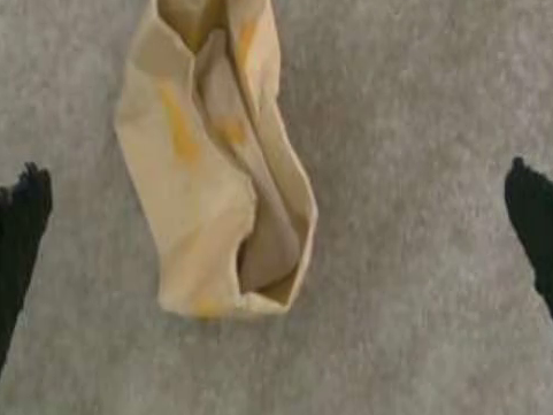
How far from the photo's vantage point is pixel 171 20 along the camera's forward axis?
33.5 cm

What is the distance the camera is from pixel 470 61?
14.80 inches

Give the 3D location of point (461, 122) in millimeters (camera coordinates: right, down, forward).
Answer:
(118, -41, 367)

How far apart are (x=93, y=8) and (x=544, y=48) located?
31.2 centimetres

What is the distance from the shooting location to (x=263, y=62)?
32.2 cm

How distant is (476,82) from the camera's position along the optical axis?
0.372m

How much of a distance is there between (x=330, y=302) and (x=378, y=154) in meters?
0.079

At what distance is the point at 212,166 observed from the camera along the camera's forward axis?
1.143ft

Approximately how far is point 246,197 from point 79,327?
0.126 meters

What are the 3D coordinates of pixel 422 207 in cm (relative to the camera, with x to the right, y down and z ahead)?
(9.0, 0.0, 35.6)

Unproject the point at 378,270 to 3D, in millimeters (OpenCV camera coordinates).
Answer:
(62, 29, 350)

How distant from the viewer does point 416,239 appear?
352mm

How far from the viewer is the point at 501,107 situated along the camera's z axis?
1.207ft

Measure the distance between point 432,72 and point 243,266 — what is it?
0.159 m

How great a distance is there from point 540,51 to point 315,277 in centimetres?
18.5

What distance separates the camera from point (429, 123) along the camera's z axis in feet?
1.208

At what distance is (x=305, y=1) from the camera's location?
0.394m

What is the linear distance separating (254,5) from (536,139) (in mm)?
187
